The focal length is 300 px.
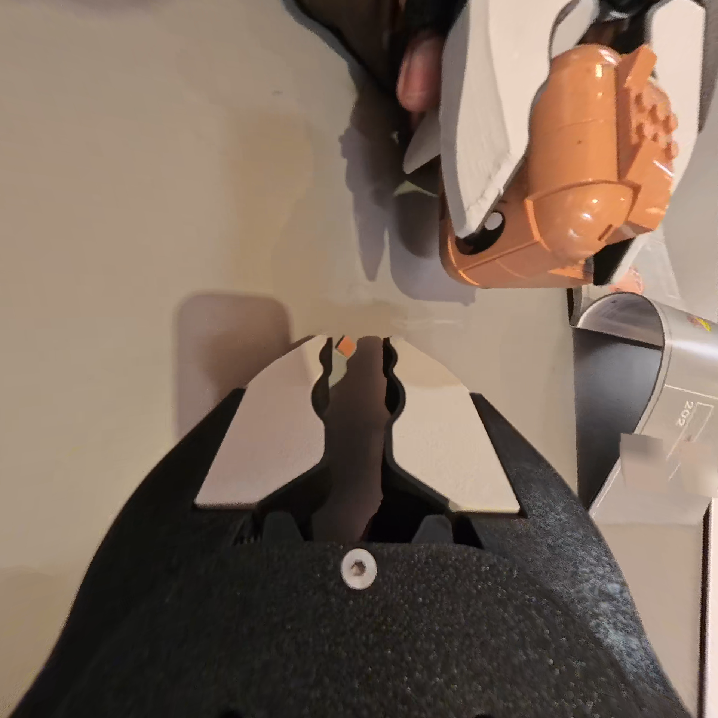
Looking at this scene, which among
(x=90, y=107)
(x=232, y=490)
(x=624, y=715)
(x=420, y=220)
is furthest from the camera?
(x=420, y=220)

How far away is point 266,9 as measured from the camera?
17.1cm

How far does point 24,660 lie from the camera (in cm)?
9.6

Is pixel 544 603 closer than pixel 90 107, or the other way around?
pixel 544 603

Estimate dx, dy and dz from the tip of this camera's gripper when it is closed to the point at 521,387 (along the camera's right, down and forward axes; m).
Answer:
(0.103, 0.027, 0.046)

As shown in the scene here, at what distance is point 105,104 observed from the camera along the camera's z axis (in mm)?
133

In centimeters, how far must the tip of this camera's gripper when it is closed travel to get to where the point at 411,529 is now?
9.6

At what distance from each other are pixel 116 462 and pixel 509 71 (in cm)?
17.6

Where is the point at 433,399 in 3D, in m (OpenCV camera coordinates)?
(0.023, 0.012, 0.092)

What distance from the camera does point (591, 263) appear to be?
11.6cm

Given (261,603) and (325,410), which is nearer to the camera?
(261,603)

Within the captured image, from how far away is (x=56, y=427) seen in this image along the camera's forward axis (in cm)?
10.9

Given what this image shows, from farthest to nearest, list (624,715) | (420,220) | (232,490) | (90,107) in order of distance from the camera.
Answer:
(420,220)
(90,107)
(232,490)
(624,715)

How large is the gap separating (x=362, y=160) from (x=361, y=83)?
0.179 feet

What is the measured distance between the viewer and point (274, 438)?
78mm

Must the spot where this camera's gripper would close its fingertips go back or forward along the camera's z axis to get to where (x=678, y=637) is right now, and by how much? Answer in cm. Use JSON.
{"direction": "forward", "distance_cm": 5.8}

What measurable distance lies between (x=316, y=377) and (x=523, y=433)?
0.488 ft

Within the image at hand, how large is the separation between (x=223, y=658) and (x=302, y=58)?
0.252 m

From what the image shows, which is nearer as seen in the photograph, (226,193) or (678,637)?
(226,193)

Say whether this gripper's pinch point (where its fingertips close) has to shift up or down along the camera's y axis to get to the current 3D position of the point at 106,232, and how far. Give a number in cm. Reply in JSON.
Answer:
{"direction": "up", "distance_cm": 4.4}

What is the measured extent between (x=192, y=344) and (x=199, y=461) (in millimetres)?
74

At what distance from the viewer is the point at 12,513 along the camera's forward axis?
101 mm

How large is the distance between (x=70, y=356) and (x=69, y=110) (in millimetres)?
106

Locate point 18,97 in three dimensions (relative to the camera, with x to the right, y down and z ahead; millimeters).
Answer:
(-138, -106, 122)

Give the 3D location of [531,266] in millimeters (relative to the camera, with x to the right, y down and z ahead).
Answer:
(60, -32, 105)

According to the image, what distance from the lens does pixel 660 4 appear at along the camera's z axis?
0.312 ft

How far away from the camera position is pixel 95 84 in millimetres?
133
